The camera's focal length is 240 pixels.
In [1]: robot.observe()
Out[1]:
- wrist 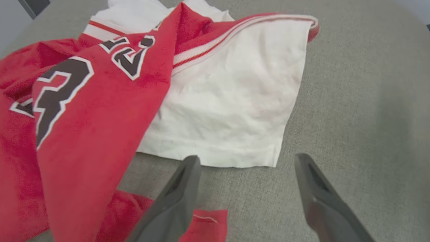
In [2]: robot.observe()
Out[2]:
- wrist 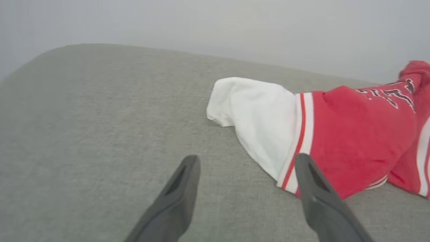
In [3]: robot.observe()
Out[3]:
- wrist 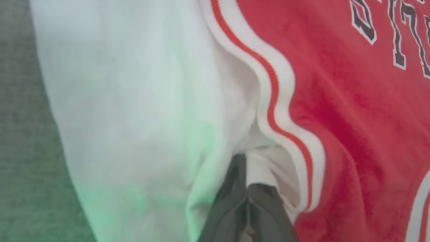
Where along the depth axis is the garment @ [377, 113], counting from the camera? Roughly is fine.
13 cm.
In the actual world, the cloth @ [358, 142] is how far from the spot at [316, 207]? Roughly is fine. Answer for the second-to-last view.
16 cm.
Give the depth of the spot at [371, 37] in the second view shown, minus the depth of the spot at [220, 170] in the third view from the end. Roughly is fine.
30 cm.
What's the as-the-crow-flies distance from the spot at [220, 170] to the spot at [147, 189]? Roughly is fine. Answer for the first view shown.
6 cm.
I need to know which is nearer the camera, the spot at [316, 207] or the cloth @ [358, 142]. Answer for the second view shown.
The spot at [316, 207].
